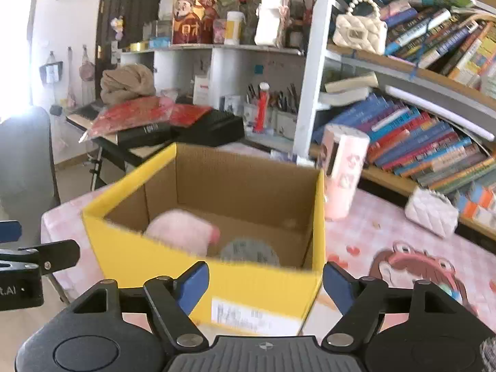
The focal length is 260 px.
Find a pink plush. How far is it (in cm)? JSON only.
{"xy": [177, 228], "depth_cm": 24.1}
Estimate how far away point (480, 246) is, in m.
0.450
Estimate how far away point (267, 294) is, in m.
0.205
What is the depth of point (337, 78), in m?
0.659
